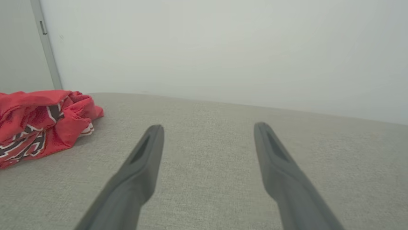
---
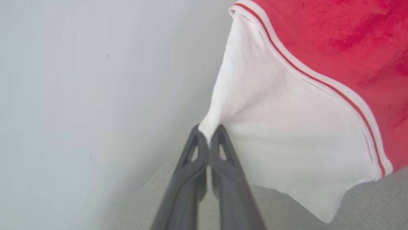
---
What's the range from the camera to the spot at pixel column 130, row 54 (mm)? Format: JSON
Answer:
{"estimate_mm": 431}
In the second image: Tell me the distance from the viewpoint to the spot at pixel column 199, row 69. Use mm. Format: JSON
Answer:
{"estimate_mm": 523}
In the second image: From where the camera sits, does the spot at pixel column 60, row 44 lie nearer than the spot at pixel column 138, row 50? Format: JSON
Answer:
{"estimate": true}
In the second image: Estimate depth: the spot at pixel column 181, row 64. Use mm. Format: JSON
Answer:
{"estimate_mm": 494}
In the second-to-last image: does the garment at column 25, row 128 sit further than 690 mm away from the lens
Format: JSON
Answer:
{"estimate": false}
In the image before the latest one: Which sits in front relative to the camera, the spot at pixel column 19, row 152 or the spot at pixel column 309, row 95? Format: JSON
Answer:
{"estimate": "spot at pixel column 19, row 152"}
